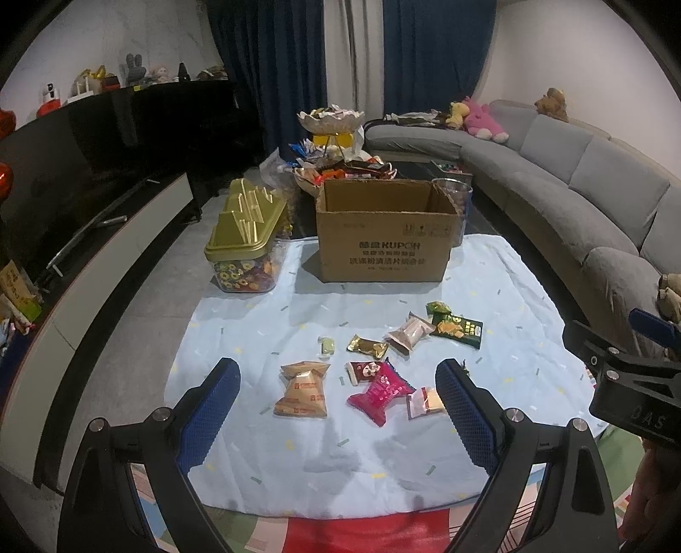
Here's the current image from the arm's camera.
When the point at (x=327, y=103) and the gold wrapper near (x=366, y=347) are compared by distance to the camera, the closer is the gold wrapper near (x=366, y=347).
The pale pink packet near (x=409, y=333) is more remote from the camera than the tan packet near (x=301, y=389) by 2.6 inches.
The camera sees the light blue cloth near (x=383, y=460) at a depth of 10.2 inches.
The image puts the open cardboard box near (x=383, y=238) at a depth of 16.4 inches.
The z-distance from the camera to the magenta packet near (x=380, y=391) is 11.7 inches.
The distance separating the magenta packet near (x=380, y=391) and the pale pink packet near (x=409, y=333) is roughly 4.2 inches.
